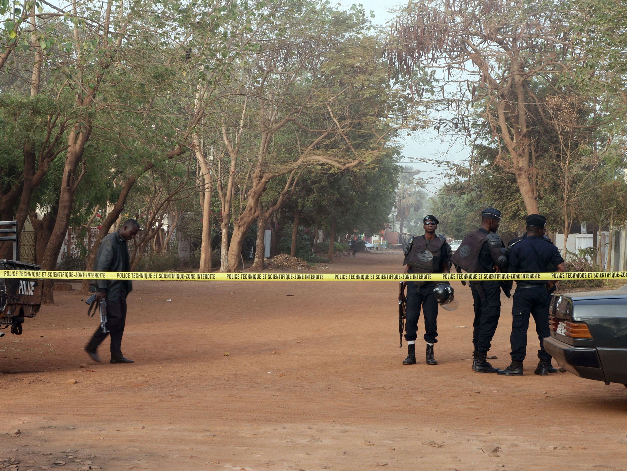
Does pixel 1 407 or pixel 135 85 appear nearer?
pixel 1 407

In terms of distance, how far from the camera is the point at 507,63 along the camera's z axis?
904 inches

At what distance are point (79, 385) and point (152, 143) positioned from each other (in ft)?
30.8

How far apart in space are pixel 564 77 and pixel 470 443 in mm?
16857

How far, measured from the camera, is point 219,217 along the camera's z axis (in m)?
31.8

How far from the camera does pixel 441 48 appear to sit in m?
22.2

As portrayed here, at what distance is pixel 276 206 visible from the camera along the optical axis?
3253 centimetres

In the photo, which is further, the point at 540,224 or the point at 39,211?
the point at 39,211

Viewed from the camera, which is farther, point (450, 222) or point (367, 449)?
point (450, 222)

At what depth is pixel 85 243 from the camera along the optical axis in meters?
30.0

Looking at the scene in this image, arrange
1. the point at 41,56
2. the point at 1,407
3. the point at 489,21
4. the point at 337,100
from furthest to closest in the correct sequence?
1. the point at 337,100
2. the point at 489,21
3. the point at 41,56
4. the point at 1,407

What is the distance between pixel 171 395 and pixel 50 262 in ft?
34.6

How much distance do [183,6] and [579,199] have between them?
16.5 m

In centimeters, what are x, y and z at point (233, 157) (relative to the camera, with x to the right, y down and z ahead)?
(-334, -325, 2742)

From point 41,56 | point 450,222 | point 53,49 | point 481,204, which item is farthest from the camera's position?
point 450,222

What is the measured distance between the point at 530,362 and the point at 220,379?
160 inches

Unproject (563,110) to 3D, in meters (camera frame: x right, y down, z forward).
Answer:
(8.92, -4.46, 23.55)

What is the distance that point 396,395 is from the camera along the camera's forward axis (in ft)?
21.1

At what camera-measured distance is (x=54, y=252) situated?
15.7 m

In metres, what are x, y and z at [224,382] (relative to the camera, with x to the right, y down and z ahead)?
(-0.95, 1.56, 6.99)

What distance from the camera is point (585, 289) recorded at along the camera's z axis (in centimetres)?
2067

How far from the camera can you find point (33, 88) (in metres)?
15.5

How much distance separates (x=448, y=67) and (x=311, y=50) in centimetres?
651
